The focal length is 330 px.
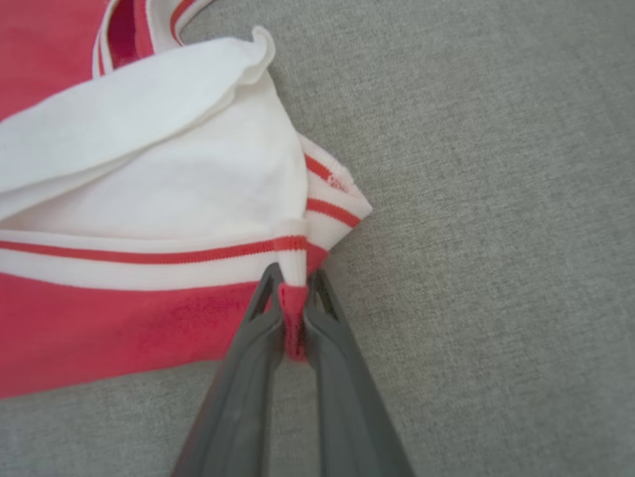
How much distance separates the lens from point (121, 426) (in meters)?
0.10

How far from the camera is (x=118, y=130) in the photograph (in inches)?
4.37

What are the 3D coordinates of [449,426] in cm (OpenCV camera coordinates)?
(4.0, 5.7, 9.6)

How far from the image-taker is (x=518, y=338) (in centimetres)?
10.0

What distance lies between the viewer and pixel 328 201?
0.353ft

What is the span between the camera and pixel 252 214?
0.11 metres

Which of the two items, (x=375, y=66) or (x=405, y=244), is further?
(x=375, y=66)

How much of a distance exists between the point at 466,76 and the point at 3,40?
0.21 meters

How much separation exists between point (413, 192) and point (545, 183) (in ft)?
0.14

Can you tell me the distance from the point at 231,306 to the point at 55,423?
7.4 centimetres

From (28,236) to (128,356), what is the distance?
0.192 ft

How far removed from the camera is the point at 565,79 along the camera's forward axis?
125mm

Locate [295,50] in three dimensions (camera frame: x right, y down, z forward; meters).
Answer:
(-0.009, -0.076, 0.136)

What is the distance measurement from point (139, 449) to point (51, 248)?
0.254 ft

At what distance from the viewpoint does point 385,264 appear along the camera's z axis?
0.356ft

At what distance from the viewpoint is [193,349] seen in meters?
0.11

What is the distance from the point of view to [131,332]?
107mm

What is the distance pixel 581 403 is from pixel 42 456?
0.18 meters

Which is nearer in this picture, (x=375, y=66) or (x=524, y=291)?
(x=524, y=291)

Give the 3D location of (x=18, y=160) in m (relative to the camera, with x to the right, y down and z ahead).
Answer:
(-0.103, -0.027, 0.107)

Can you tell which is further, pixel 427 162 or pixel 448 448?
pixel 427 162
